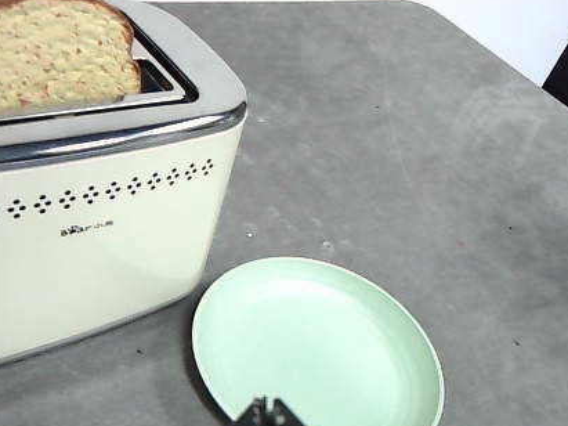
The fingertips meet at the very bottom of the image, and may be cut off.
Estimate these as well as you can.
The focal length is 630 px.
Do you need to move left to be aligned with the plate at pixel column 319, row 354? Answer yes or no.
No.
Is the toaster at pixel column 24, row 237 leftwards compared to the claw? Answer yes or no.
Yes.
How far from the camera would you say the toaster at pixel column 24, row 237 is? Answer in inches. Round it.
13in.
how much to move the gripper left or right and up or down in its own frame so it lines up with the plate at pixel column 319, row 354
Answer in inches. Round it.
Right 2in, down 6in.
